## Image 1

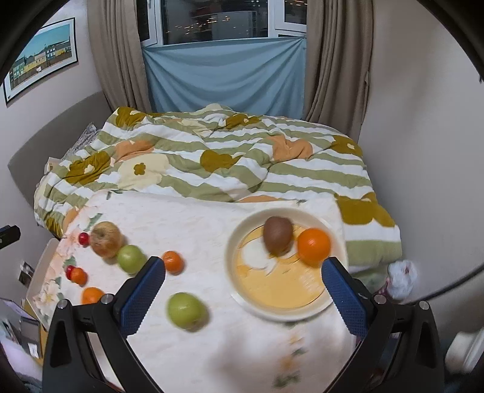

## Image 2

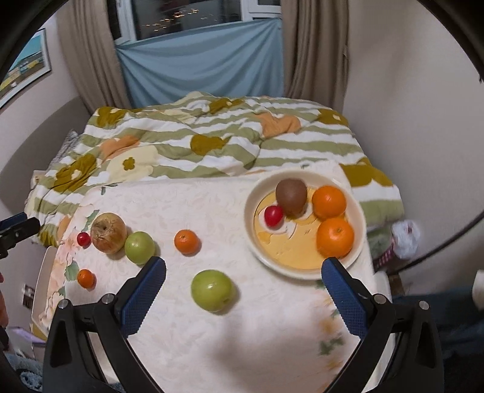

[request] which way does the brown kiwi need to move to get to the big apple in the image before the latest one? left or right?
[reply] left
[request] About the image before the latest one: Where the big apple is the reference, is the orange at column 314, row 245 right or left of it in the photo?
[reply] right
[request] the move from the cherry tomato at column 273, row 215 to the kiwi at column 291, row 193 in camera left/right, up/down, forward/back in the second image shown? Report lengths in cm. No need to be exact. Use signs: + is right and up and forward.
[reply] (3, 3, 1)
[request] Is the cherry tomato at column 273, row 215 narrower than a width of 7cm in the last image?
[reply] yes
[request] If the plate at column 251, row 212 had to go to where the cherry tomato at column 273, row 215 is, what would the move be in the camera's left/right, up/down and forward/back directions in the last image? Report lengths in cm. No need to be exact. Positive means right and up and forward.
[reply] (3, 0, -2)
